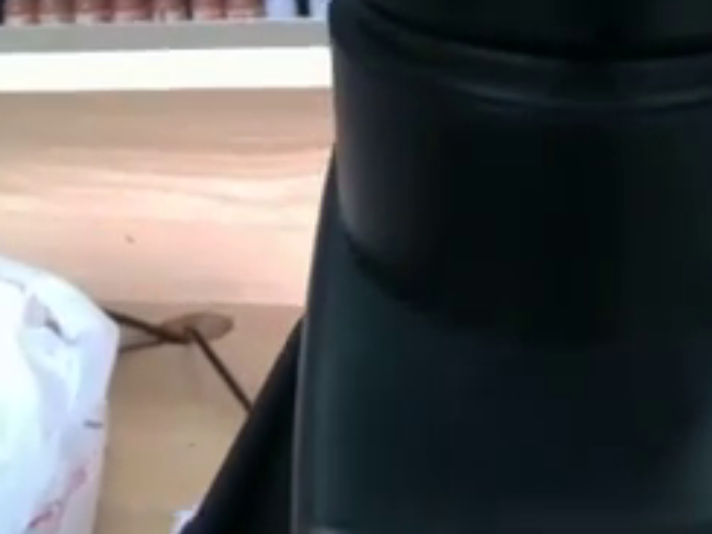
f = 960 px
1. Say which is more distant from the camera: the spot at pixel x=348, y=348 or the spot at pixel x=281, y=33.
That would be the spot at pixel x=281, y=33.
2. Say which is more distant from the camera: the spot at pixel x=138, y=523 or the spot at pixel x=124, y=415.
That would be the spot at pixel x=124, y=415.
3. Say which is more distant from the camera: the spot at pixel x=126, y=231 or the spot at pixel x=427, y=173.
That would be the spot at pixel x=126, y=231.
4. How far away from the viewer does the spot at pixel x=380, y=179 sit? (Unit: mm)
That's 68 millimeters.
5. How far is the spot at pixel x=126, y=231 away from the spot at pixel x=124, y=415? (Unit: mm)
It's about 176 millimeters.
